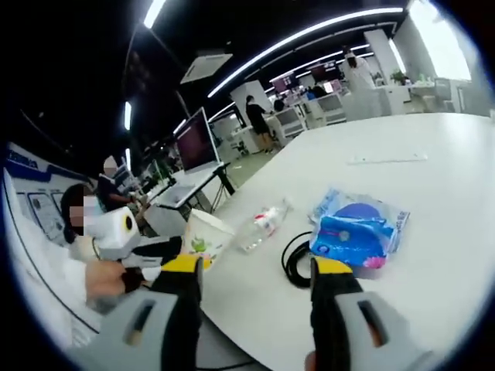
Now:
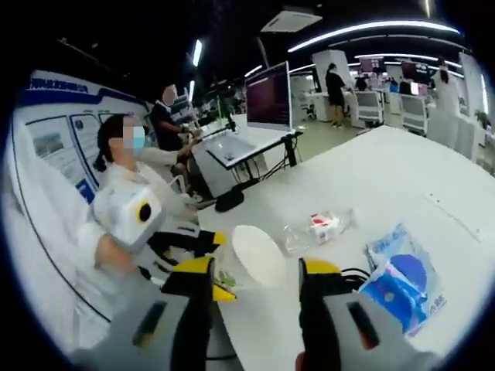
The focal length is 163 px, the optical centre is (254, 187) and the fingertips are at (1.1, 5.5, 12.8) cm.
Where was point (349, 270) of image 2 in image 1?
[297, 237]
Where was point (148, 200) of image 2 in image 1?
[129, 214]
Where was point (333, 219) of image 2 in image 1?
[270, 210]
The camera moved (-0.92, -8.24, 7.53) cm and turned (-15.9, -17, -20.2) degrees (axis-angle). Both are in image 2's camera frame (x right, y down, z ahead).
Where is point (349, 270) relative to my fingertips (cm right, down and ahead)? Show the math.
In image 1: (297, 237)
Lens distortion: too large to triangulate
Depth by eye ≈ 20.8 cm
Right of the camera ≈ 15.5 cm
Down from the camera ≈ 13.5 cm
From the fingertips = (right, down, depth) - fingertips = (15.5, 13.5, 20.8) - (1.1, 5.5, 12.8) = (14.4, 8.0, 8.0) cm
Between the fingers? no
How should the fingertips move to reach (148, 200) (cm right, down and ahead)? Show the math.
In image 1: (129, 214)
Lens distortion: too large to triangulate
Depth by eye ≈ 15.9 cm
Right of the camera ≈ -12.3 cm
Down from the camera ≈ 1.5 cm
From the fingertips = (right, down, depth) - fingertips = (-12.3, 1.5, 15.9) - (1.1, 5.5, 12.8) = (-13.4, -4.0, 3.1) cm
Between the fingers? no
